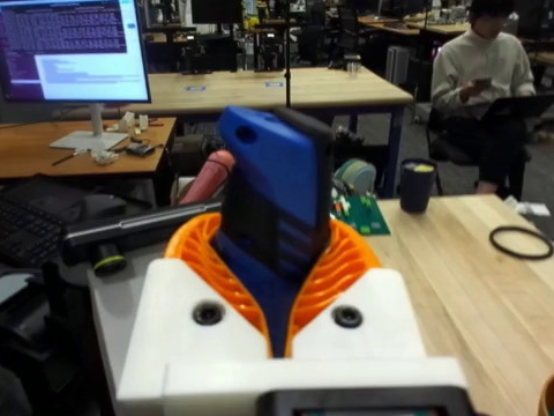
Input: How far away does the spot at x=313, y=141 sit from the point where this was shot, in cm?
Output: approximately 11.2 centimetres
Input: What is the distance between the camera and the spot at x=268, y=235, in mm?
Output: approximately 120 millimetres
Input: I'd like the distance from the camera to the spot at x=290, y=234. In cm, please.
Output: approximately 11.9 centimetres
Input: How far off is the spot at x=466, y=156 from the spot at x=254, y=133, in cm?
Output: approximately 220.2 centimetres
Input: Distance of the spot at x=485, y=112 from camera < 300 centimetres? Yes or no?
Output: yes
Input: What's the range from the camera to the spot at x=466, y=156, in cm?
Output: approximately 209.4 centimetres
